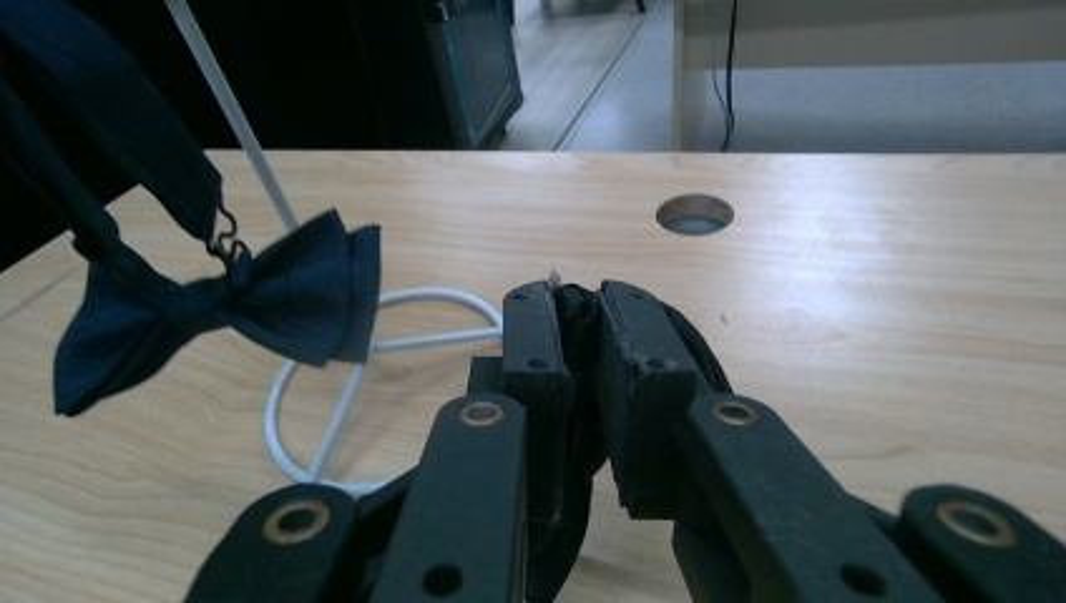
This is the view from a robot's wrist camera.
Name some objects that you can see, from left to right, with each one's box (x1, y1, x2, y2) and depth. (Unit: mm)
- navy blue bow tie: [0, 0, 380, 415]; 184 mm
- black cabinet: [0, 0, 523, 269]; 1331 mm
- white cable: [166, 0, 299, 231]; 208 mm

